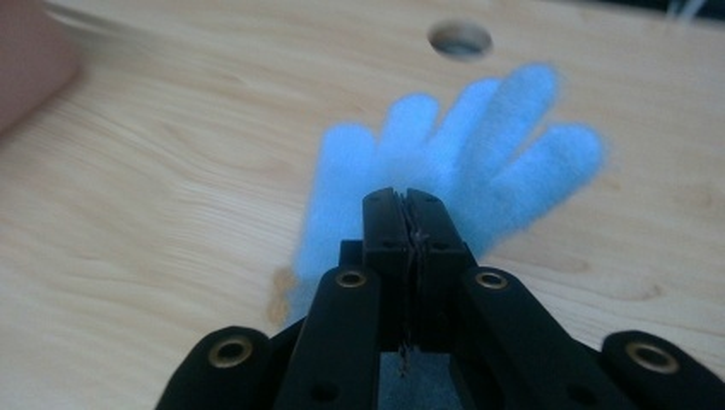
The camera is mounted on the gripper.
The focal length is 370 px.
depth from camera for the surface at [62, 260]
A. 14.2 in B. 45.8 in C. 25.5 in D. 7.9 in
D
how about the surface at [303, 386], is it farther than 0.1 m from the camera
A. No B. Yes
A
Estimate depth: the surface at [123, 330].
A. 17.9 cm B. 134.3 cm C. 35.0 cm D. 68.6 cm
A
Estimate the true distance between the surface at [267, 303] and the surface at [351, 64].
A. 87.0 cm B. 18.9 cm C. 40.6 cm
B
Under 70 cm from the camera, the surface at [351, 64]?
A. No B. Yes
B
